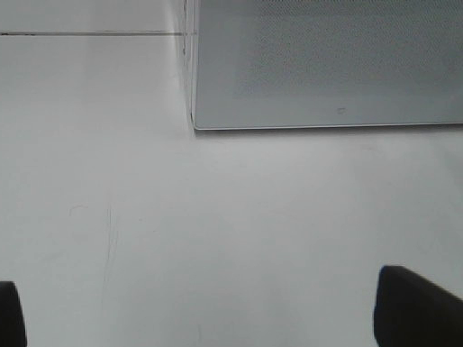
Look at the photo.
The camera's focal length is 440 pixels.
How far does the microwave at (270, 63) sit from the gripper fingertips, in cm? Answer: 38.7 centimetres
